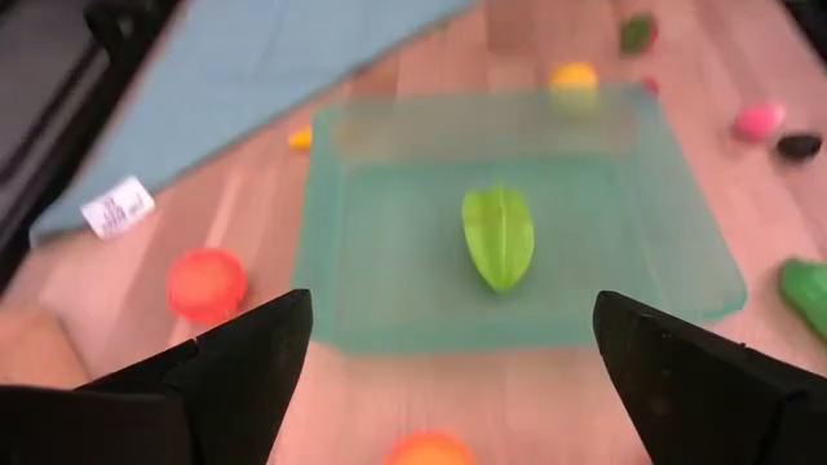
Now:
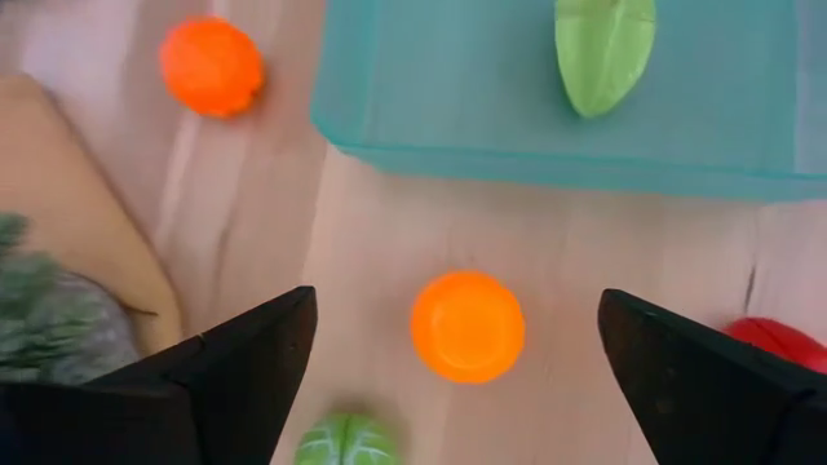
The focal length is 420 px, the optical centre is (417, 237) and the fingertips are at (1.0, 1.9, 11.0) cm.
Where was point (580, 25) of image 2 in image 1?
[481, 230]
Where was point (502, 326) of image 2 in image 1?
out of view
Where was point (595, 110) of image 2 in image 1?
[505, 284]
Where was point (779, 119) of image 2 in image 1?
[643, 276]
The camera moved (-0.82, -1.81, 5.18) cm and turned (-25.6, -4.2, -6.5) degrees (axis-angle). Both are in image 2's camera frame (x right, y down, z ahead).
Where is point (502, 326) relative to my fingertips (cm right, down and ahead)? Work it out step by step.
In image 1: out of view, so can't triangulate
Depth ≈ 17.6 cm
Right of the camera = (x − centre x) × depth ÷ focal length = (502 − 417) × 17.6 ÷ 420 = 3.6 cm
Down from the camera = (y − centre y) × depth ÷ focal length = (326 − 237) × 17.6 ÷ 420 = 3.7 cm
Offset = (right, down, depth) − fingertips = (3.6, 3.7, 17.6) − (1.0, 1.9, 11.0) = (2.6, 1.8, 6.6) cm
If I closed now, would that point be between the fingertips? no
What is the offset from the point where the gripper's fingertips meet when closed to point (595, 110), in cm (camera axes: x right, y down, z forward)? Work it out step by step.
In image 1: (505, 284)
Lens distortion: small
Without the rotation = (505, 284) rotated by (25.6, 4.2, 6.5) degrees = (548, 103)
Disparity in x = 548 − 595 = -47 px
Pixels from centre = 548 − 417 = 131 px
Depth = (focal length × move right − pixels from centre × move ahead) ÷ disparity = (420 × (-0.82) − 131 × 5.18) ÷ (-47) = (-344.4 − 678.58) ÷ (-47) = -1022.98 ÷ (-47) = 21.8 cm
Right of the camera = (x − centre x) × depth ÷ focal length = (595 − 417) × 21.8 ÷ 420 = 9.2 cm
Down from the camera = (y − centre y) × depth ÷ focal length = (110 − 237) × 21.8 ÷ 420 = -6.6 cm
Offset = (right, down, depth) − fingertips = (9.2, -6.6, 21.8) − (1.0, 1.9, 11.0) = (8.2, -8.5, 10.8) cm
If I closed now, would that point be between the fingertips? no
